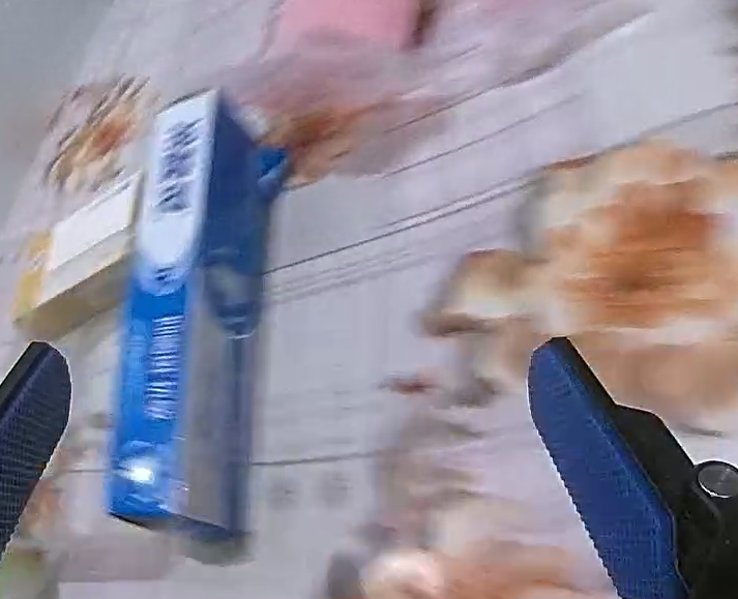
Q1. If I drew a straight line from the spot at 389,549 to the spot at 86,379, how long would it be, in cm? Leave out the unit.
A1. 22.4

Q2. Estimate the distance from the camera to the spot at 725,89. Report lengths in cm. Leave out the unit.
A2. 20.3

Q3. From where the camera stands, is the spot at 327,140 or the spot at 389,549 closer?
A3. spot at 389,549

Q4. At what distance from the camera does the spot at 112,304 appear, in cm? Leave out the unit.
A4. 35.6

Q5. I'd like to know how much farther the spot at 86,379 is than the spot at 687,70 from where the camera is. Report lengths in cm. Leave out the unit.
A5. 13.0

